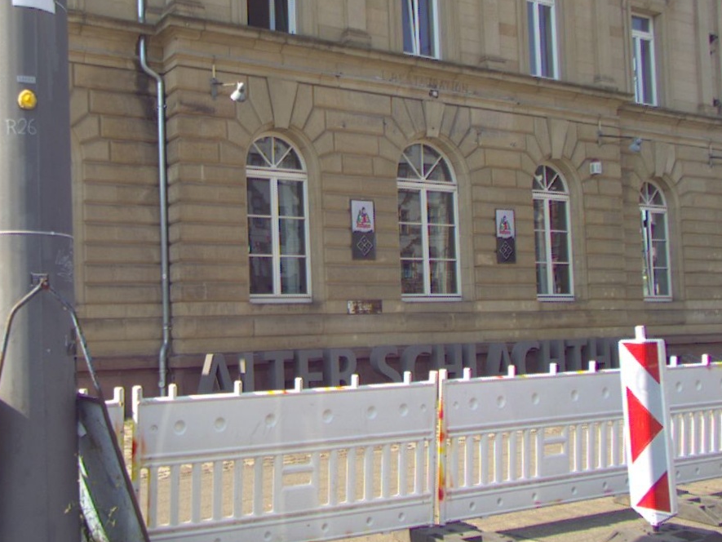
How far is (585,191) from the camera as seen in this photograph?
709 inches

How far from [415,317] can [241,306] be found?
3.53 metres

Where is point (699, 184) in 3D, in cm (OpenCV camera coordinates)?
(772, -193, 2120)

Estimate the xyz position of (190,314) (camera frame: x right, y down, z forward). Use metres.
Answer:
(-2.57, 0.63, 12.09)

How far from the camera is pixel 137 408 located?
11824 mm

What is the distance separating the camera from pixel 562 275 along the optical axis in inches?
718

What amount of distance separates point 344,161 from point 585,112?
628 cm

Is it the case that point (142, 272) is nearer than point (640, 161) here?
Yes

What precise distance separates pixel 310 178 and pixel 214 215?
7.10 ft

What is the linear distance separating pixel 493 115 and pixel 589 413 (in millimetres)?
10921

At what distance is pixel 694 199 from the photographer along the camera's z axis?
69.0 ft

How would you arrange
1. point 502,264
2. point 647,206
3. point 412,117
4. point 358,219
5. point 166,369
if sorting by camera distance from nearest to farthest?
point 166,369 < point 358,219 < point 412,117 < point 502,264 < point 647,206

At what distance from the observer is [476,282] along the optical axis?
15.9 metres

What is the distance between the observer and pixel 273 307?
1300 cm

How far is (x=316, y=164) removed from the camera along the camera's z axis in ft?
45.5

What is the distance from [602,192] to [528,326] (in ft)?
11.4

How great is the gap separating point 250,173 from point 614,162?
875 cm

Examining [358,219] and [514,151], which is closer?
[358,219]

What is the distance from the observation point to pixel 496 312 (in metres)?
16.1

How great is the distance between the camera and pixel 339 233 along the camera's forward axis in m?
13.9

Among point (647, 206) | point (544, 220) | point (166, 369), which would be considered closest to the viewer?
point (166, 369)

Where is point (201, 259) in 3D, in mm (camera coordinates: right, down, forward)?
(-2433, -161, 12188)

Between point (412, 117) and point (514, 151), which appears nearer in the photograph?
point (412, 117)
